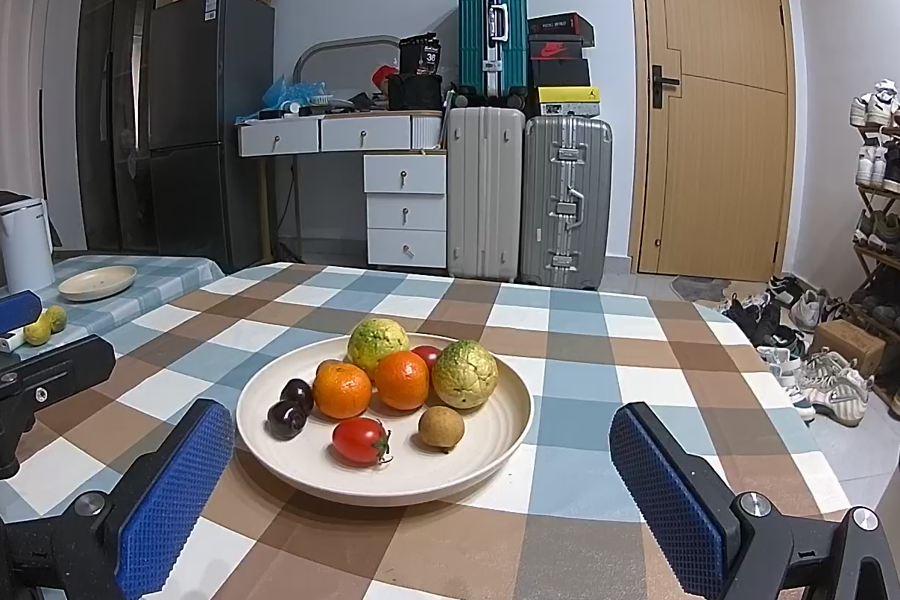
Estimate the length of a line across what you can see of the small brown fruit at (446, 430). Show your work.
Real size ≈ 3.0 cm
Edge pixels: (418, 422), (464, 435)
Apparent size = √((464 − 418)² + (435 − 422)²) = 48 px
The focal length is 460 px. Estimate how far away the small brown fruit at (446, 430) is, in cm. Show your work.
Depth = focal length × real size ÷ apparent size = 460 × 3.0 ÷ 48 = 28.8 cm
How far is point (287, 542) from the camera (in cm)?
20.6
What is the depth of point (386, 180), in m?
2.279
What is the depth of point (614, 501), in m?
0.230
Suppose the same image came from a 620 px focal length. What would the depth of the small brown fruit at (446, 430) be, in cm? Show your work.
Depth = focal length × real size ÷ apparent size = 620 × 3.0 ÷ 48 = 38.8 cm
